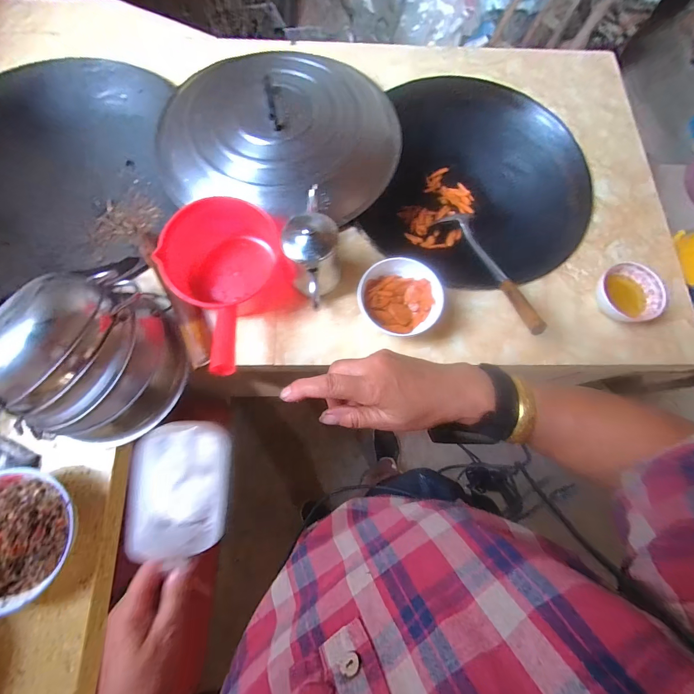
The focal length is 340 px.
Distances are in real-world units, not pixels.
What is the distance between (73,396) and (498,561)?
569 millimetres

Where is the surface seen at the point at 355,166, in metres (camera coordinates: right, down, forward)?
(0.017, -0.352, 0.655)

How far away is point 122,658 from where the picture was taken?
25.2 centimetres

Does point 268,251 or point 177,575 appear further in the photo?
point 268,251

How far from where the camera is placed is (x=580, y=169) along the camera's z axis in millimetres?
712

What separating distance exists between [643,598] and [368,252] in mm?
572

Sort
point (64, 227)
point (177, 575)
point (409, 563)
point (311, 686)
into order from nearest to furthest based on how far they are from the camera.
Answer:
point (311, 686), point (409, 563), point (177, 575), point (64, 227)

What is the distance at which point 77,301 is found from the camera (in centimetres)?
48.9

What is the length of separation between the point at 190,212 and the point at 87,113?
577 millimetres

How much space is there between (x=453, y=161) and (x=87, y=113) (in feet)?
2.987

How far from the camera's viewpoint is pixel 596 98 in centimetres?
78.4

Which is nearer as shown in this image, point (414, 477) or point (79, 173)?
point (414, 477)

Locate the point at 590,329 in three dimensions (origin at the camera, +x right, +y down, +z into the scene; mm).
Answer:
(443, -32, 612)

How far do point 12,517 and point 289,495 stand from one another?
92.0 centimetres

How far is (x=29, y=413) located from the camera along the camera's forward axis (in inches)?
19.35

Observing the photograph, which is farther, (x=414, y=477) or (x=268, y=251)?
(x=268, y=251)

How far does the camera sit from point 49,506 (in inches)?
19.36

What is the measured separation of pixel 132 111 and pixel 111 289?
21.12 inches

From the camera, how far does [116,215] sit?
0.857 meters

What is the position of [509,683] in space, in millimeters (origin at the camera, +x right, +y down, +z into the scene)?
(81, 167, 167)

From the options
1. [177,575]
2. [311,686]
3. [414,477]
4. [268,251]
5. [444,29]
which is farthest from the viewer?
[444,29]

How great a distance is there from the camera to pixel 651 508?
0.762ft

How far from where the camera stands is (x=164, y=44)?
96.2 cm
